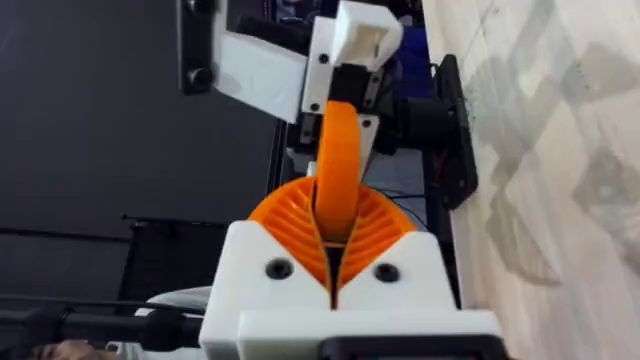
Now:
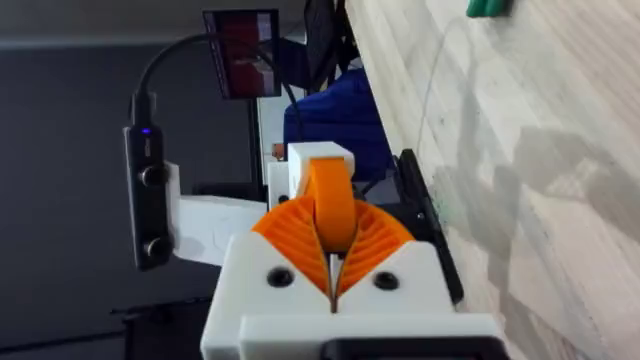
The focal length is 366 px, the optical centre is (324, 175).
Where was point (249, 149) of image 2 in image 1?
hidden
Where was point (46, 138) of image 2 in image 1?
[91, 45]
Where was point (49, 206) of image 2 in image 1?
[83, 108]
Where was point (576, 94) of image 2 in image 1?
out of view
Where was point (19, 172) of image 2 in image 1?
[61, 71]
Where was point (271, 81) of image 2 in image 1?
hidden
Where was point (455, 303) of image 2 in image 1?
[469, 195]
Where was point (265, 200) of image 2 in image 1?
[305, 44]
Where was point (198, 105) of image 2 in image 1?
hidden
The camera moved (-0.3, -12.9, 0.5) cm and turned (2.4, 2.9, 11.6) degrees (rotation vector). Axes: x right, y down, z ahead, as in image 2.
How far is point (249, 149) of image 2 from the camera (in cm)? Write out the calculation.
Same point in image 1: hidden, so can't triangulate
Depth ≈ 193.2 cm
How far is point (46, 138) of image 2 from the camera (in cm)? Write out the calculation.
Same point in image 1: (91, 45)
Lens distortion: small
Without the rotation = (91, 45) rotated by (-2.4, -2.9, -11.6) degrees = (46, 110)
Disparity in y = 110 − 138 = -28 px
Pixels from centre = 110 − 175 = -65 px
Depth = (focal length × move down − pixels from centre × move ahead) ÷ disparity = (366 × (-12.9) − (-65) × 0.5) ÷ (-28) = (-4721.4 − (-32.5)) ÷ (-28) = -4688.9 ÷ (-28) = 167.5 cm
